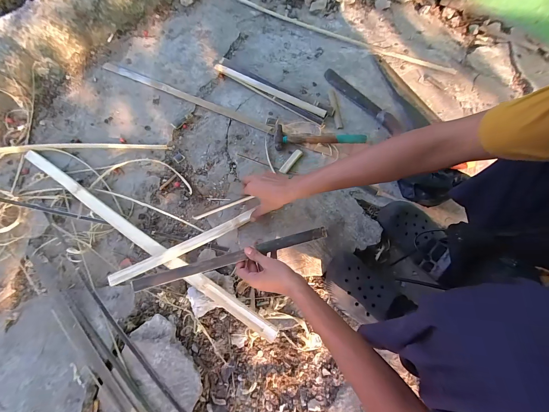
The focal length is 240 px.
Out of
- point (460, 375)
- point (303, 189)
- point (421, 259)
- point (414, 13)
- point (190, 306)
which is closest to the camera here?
point (460, 375)

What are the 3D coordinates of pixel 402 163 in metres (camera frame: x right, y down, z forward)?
(0.210, -0.070, 0.400)

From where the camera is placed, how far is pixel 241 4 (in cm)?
101.5

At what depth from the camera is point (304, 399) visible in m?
0.544

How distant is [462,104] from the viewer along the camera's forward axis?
33.75 inches

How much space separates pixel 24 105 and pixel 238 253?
875mm

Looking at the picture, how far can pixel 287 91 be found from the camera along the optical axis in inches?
32.43

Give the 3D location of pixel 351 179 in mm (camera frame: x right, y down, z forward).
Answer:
(144, -49, 451)

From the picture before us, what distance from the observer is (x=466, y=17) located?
3.365 feet

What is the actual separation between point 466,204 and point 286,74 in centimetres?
70.8

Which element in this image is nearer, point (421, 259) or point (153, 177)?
point (421, 259)

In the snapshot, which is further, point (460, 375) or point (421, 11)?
point (421, 11)

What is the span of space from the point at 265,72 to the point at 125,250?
0.753 m

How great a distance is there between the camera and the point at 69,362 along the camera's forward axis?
52.7cm

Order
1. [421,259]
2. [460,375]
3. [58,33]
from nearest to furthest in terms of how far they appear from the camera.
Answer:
1. [460,375]
2. [421,259]
3. [58,33]

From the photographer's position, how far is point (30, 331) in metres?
0.574

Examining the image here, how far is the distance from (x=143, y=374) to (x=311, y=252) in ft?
1.497

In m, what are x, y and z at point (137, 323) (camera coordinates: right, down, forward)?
(-0.322, 0.277, 0.573)

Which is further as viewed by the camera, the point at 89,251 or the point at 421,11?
the point at 421,11

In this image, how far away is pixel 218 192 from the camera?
2.341ft

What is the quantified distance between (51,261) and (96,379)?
1.055 feet

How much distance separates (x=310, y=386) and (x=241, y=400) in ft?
0.517

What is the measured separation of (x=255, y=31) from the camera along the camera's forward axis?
0.978 m
